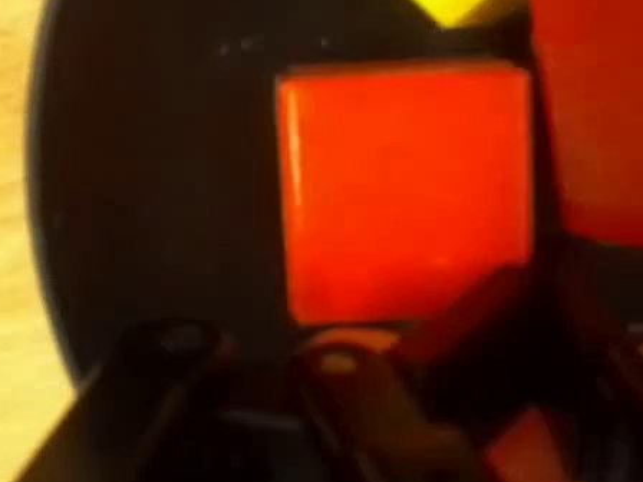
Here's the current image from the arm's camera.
### Give me the range from the camera to the bright red block at column 411, row 197.
Roughly 14.6 centimeters

### Which one's nearer, point column 335, row 398 or point column 484, row 82?
Point column 335, row 398

### Can you measure the bright red block at column 411, row 197 to point column 119, row 136?
Roughly 4.0 centimeters

### Camera-to-point column 414, row 192 range?
Roughly 14.6 centimeters

### What's the depth to point column 527, row 258?
Roughly 15.0 centimeters

### For this image, determine the depth of point column 119, row 136.
Roughly 13.9 centimeters

### Q: distance between point column 205, row 169 and point column 415, row 79?
Roughly 3.3 centimeters

